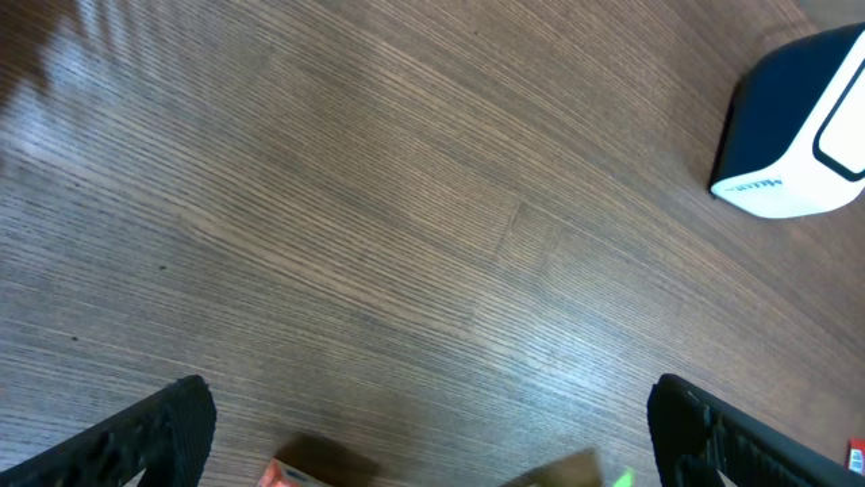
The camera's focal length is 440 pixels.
**Question:** From the camera, how far is the white barcode scanner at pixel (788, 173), in cm? Digits only.
**Answer:** 29.4

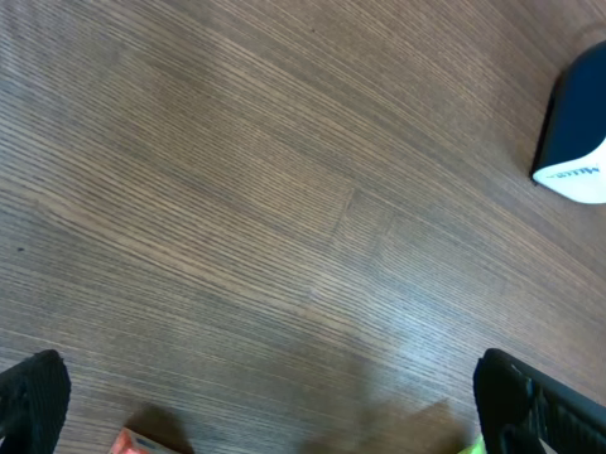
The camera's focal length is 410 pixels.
**Question:** From the camera, how far is the white barcode scanner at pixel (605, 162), in cm? Digits only.
**Answer:** 29.4

